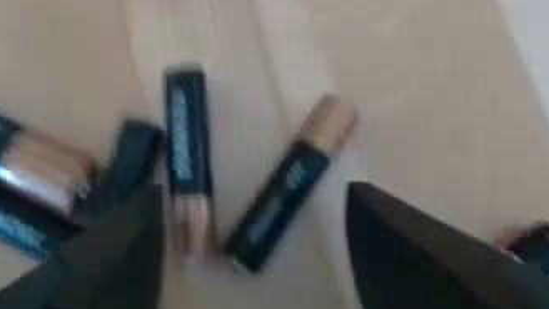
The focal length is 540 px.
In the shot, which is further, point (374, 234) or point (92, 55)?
point (92, 55)

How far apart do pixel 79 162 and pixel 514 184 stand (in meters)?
0.101

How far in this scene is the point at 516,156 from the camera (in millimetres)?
136

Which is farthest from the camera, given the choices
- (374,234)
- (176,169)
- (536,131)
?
(536,131)

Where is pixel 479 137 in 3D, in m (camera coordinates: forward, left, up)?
(0.136, -0.048, 0.004)

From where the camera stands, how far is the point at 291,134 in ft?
0.431

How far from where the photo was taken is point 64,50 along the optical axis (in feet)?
0.422

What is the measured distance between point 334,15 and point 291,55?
1.6cm

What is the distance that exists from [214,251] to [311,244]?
22 millimetres

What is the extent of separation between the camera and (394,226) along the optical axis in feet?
0.286

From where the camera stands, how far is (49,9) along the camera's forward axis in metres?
0.130

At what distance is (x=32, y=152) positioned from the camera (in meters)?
0.111

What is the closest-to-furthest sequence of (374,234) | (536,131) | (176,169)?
(374,234) → (176,169) → (536,131)

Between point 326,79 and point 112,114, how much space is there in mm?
53

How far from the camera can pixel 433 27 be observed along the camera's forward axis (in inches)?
5.57

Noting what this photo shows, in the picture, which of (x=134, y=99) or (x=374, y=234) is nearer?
(x=374, y=234)

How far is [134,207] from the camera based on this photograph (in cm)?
8.9

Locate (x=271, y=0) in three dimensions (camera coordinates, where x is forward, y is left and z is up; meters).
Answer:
(0.138, 0.001, 0.040)

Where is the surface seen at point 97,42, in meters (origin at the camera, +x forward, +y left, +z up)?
(0.130, 0.045, 0.028)

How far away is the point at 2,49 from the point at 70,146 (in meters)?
0.032

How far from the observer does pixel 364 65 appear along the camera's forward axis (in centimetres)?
13.7

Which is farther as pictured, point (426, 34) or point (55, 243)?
point (426, 34)
